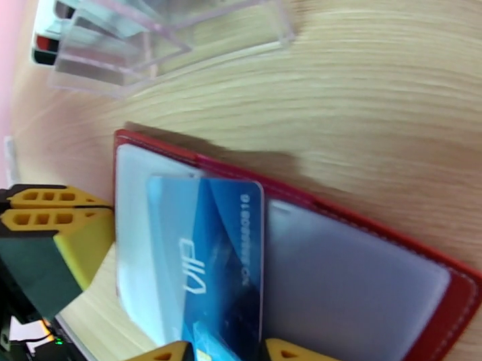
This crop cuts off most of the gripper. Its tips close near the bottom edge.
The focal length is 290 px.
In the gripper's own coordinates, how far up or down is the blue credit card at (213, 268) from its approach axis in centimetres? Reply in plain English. 2.6 cm up relative to the gripper axis.
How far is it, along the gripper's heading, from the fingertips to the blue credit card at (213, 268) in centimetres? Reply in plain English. Roughly 1.6 cm ahead of the tips.
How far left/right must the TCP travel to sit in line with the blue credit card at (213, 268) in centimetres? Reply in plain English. I'd say 0.5 cm left.
